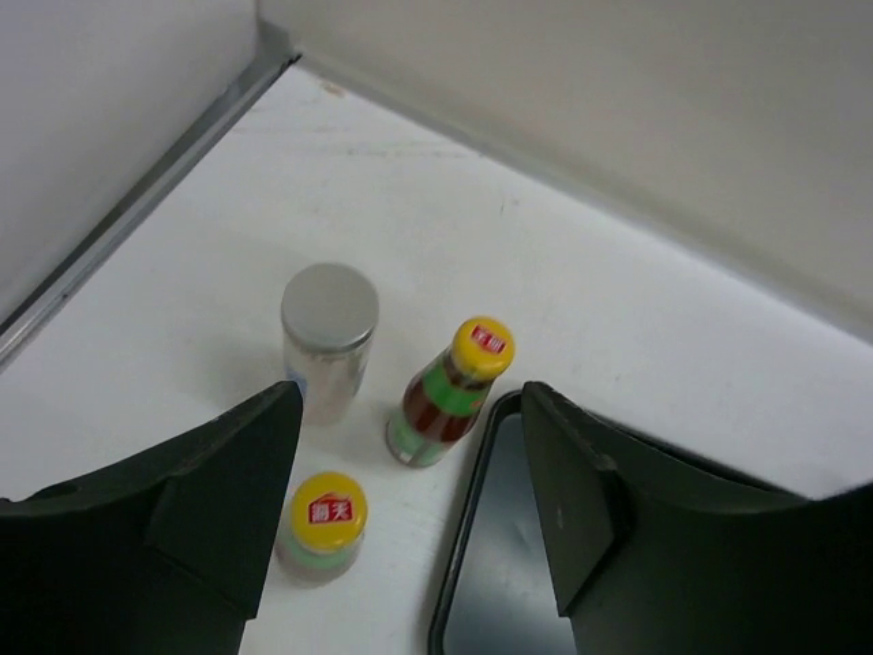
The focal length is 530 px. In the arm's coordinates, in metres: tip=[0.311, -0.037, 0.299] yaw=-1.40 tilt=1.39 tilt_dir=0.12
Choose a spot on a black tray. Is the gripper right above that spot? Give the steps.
Black tray: pixel (495, 606)
Spot straight below the gripper: (352, 490)
Offset right in the image: about 0.133 m
Offset up in the image: about -0.045 m
Image right, in the arm's axes = (cos(yaw), sin(yaw)) = (cos(-1.40), sin(-1.40)) = (0.170, -0.985)
Image up, in the arm's axes = (-sin(yaw), cos(yaw)) = (0.985, 0.170)
Move = offset right * image right + offset up * image up = 0.133 * (0.170, -0.985) + (-0.045) * (0.985, 0.170) = (-0.022, -0.139) m
New position = tip + move = (0.311, -0.037) + (-0.022, -0.139) = (0.289, -0.176) m
Length of the move = sqrt((-0.022)^2 + (-0.139)^2) = 0.141 m
Lined up (within 0.02 m)? 0.141 >= 0.02, so no
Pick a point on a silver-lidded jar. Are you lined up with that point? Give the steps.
Silver-lidded jar: pixel (329, 300)
Spot straight below the gripper: (352, 490)
Offset right in the image: about -0.019 m
Offset up in the image: about 0.114 m
Image right, in the arm's axes = (cos(yaw), sin(yaw)) = (cos(-1.40), sin(-1.40)) = (0.170, -0.985)
Image up, in the arm's axes = (-sin(yaw), cos(yaw)) = (0.985, 0.170)
Move = offset right * image right + offset up * image up = -0.019 * (0.170, -0.985) + 0.114 * (0.985, 0.170) = (0.109, 0.038) m
New position = tip + move = (0.311, -0.037) + (0.109, 0.038) = (0.420, 0.001) m
Length of the move = sqrt(0.109^2 + 0.038^2) = 0.115 m
Lined up (within 0.02 m)? 0.115 >= 0.02, so no
